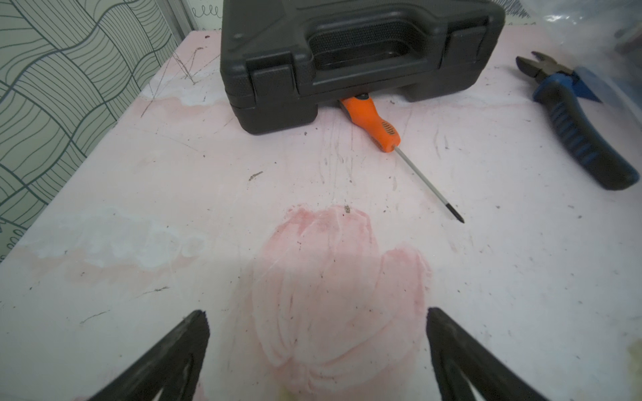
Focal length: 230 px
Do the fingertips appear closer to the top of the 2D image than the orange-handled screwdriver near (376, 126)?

No

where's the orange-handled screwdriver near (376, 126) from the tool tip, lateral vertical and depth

Right by 5.0 centimeters; up by 5.0 centimeters; forward by 13.1 centimeters

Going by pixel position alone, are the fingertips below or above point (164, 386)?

Above

